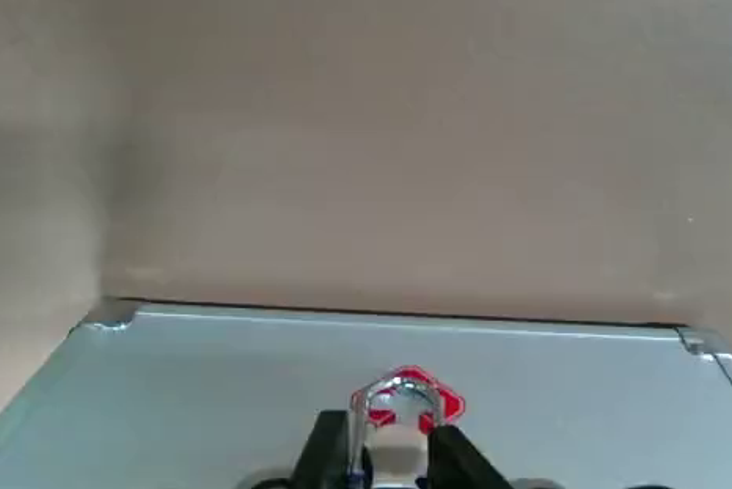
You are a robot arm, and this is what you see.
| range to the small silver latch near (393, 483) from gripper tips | 1.0 centimeters |
